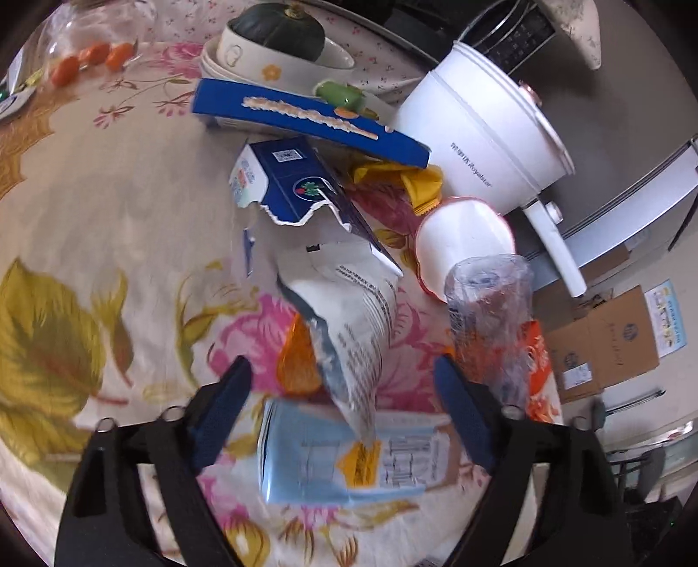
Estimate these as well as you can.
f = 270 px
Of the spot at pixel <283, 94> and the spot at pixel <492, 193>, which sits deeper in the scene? The spot at pixel <492, 193>.
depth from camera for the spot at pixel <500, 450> 0.058 metres.
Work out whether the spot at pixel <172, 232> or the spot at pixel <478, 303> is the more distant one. The spot at pixel <172, 232>.
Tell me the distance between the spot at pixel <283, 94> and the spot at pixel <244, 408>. 0.204 metres.
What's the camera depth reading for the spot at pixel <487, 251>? 0.197 metres.
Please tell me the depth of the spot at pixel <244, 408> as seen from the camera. 0.136 metres.
